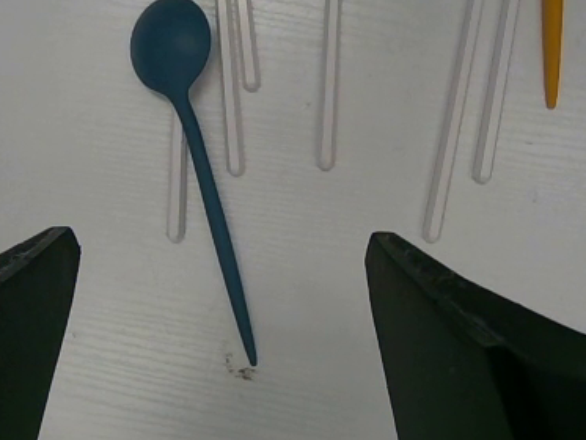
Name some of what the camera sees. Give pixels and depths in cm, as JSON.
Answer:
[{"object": "slim dark-blue spoon", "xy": [195, 156], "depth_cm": 27.7}]

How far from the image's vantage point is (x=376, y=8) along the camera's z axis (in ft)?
0.906

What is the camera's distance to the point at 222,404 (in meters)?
0.299

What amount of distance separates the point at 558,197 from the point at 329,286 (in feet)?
0.369

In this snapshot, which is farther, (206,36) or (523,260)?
(523,260)

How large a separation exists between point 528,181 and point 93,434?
0.783ft

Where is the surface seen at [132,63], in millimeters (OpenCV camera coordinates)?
(-73, -72, 272)

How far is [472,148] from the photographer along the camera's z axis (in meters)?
0.287

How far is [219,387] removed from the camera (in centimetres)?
29.8

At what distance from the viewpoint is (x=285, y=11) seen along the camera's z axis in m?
0.275

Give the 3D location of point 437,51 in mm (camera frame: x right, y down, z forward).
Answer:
(65, -77, 280)

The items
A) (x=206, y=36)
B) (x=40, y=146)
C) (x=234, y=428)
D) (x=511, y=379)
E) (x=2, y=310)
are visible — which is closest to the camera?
(x=511, y=379)

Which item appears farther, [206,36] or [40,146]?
[40,146]

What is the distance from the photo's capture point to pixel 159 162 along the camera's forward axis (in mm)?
282

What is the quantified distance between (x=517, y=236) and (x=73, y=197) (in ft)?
0.682

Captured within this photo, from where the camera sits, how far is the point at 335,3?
273 mm

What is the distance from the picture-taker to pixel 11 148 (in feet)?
0.917

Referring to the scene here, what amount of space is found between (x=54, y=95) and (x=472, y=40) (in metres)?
0.194
